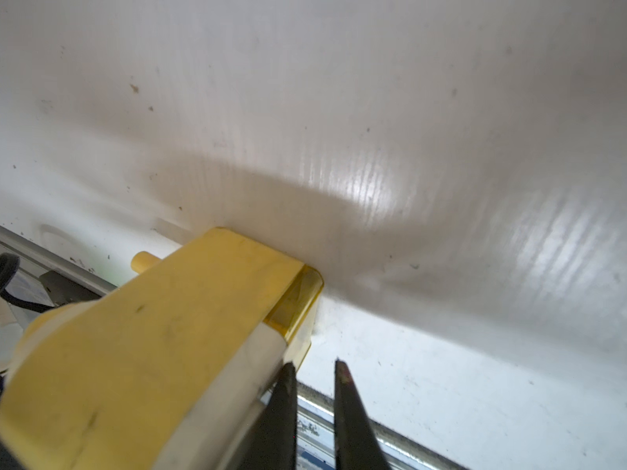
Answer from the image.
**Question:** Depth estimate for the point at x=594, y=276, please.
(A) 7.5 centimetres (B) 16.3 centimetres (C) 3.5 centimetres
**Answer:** (A)

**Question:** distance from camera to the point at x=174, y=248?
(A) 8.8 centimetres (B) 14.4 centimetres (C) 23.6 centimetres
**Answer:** (B)

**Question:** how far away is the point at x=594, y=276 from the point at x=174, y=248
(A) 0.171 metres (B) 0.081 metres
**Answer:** (A)

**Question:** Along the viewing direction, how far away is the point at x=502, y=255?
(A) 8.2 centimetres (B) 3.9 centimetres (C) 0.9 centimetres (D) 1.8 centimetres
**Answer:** (A)

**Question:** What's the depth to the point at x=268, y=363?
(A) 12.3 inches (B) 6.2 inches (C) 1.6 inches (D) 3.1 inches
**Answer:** (D)

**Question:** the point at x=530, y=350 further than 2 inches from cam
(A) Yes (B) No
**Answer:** (A)

